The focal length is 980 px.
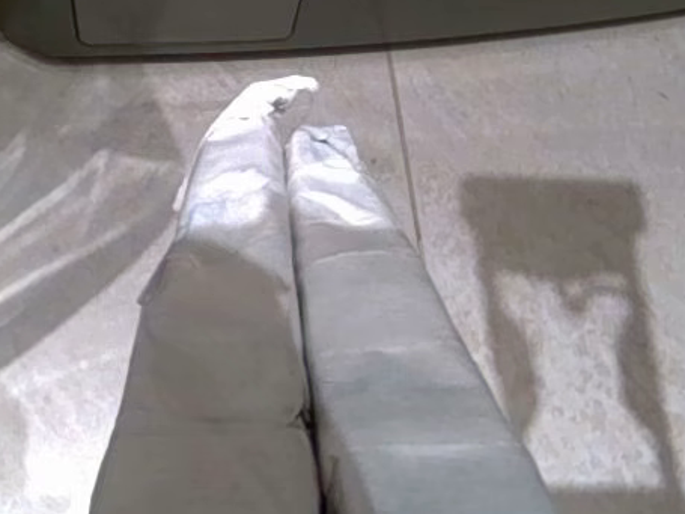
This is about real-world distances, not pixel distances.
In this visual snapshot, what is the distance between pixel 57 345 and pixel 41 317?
0.081 ft

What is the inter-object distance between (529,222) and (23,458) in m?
0.415

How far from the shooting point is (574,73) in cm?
83.1

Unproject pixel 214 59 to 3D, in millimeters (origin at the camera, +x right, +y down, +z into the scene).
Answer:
(-104, -159, 775)

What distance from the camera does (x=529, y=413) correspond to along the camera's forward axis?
73.8 centimetres

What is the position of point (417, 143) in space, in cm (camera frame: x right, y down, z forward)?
(5.6, -9.0, 78.6)

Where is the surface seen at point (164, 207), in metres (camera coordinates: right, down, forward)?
(-0.136, -0.038, 0.731)

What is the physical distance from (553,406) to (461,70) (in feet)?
0.894

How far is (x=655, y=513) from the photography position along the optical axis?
0.733 meters

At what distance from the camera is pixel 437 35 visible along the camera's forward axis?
31.00 inches

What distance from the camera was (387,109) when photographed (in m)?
0.791

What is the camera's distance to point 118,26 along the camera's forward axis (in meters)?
0.700

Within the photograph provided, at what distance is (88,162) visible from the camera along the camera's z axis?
732 mm

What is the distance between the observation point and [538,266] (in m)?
0.773

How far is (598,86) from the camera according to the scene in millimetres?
831
